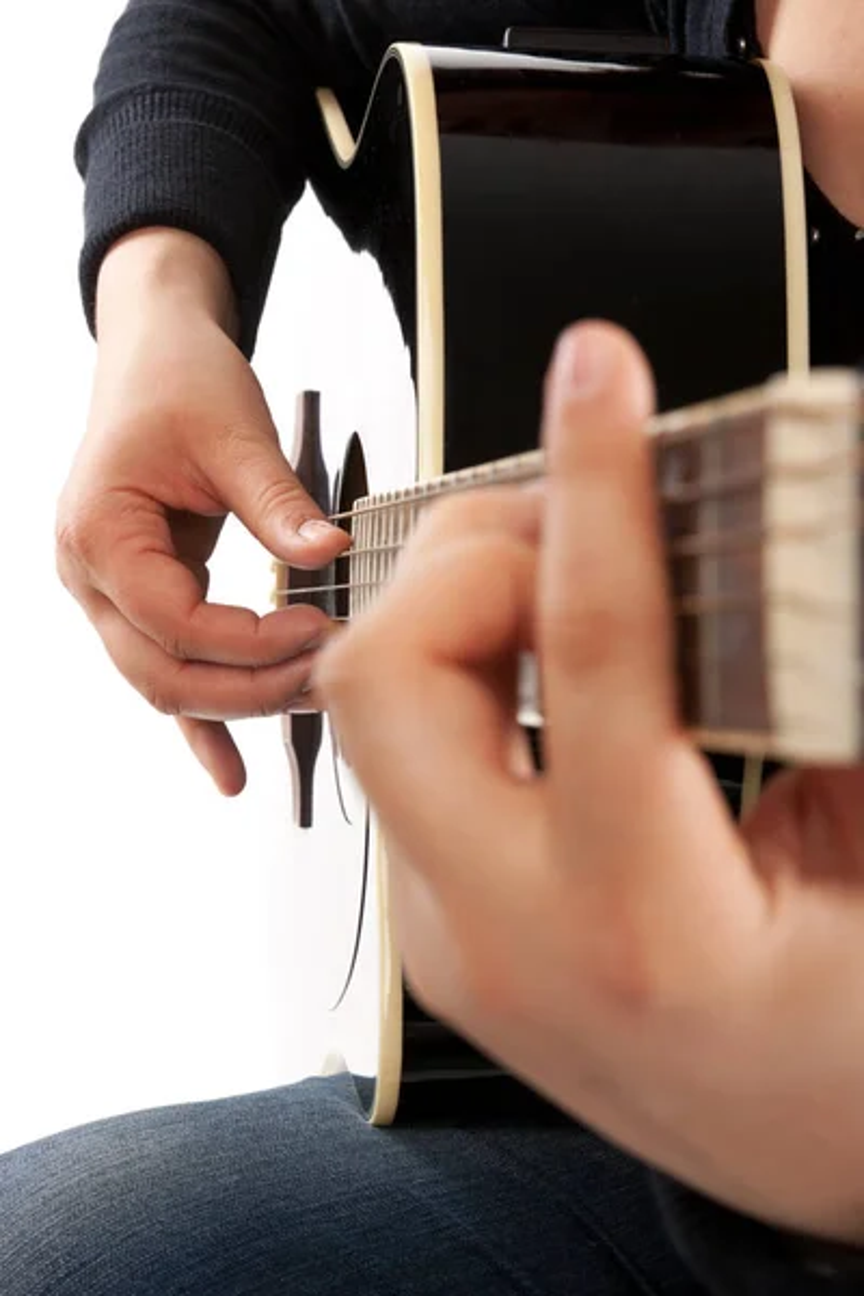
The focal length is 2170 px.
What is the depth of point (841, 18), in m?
0.64
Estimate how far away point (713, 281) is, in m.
0.65
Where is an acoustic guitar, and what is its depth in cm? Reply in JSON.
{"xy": [465, 383], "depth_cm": 64.6}
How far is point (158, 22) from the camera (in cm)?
82.8
